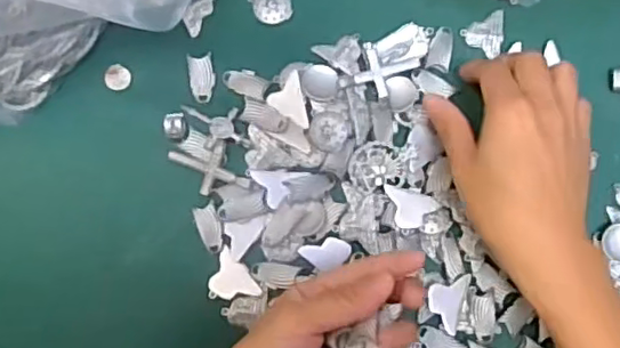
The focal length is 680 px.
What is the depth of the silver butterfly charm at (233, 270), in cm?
40.1
